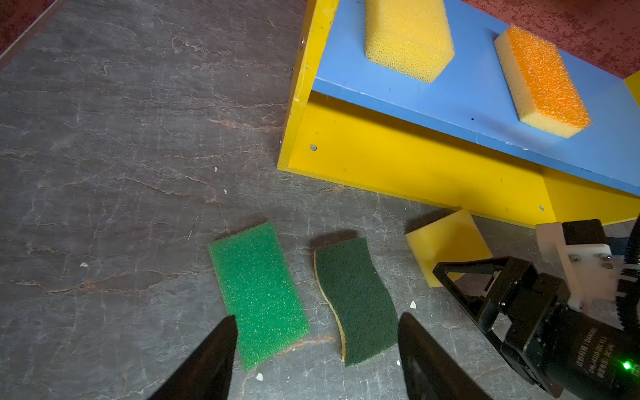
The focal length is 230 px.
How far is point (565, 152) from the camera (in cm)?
23.5
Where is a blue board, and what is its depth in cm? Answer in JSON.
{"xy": [463, 106], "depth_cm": 21.0}
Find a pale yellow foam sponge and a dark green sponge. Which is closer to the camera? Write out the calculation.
Pale yellow foam sponge: pixel (407, 36), depth ≈ 17.6 cm
Dark green sponge: pixel (352, 286), depth ≈ 24.3 cm
Compare the depths: 17.6 < 24.3
Closer: pale yellow foam sponge
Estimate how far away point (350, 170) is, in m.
0.311
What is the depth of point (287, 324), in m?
0.218
